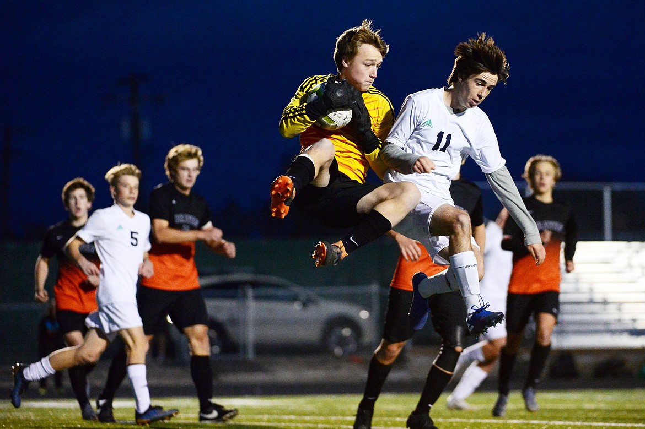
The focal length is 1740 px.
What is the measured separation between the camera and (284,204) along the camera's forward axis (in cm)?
1072

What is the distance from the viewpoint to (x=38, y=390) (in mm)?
26656

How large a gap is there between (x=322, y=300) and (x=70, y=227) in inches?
719

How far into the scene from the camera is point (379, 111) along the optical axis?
12305 millimetres

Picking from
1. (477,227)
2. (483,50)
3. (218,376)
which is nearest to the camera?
(483,50)

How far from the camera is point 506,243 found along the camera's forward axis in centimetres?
1777

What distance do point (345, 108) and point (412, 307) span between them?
1.98m

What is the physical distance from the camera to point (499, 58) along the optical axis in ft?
37.7

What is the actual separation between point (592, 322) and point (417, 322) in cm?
2094

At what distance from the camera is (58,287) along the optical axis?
16.7 meters

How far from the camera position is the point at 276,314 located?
116 feet

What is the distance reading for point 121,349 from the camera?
15.9 metres

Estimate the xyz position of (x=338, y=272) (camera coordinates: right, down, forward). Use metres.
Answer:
(0.41, 1.46, 43.75)

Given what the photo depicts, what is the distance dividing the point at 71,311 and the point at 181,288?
5.44 feet

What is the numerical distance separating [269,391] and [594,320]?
862 centimetres

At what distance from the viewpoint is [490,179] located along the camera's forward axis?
1214 centimetres

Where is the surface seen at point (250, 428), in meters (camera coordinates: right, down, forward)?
(-0.58, 1.71, 13.84)

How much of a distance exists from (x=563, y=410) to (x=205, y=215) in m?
4.67

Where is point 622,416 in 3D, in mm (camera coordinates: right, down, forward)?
(2797, 1889, 16203)

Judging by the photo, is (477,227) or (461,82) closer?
(461,82)

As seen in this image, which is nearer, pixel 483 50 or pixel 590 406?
pixel 483 50

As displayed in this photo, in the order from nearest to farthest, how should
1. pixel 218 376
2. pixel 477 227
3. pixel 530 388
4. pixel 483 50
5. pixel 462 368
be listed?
pixel 483 50
pixel 477 227
pixel 530 388
pixel 462 368
pixel 218 376

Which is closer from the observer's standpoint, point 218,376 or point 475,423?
point 475,423
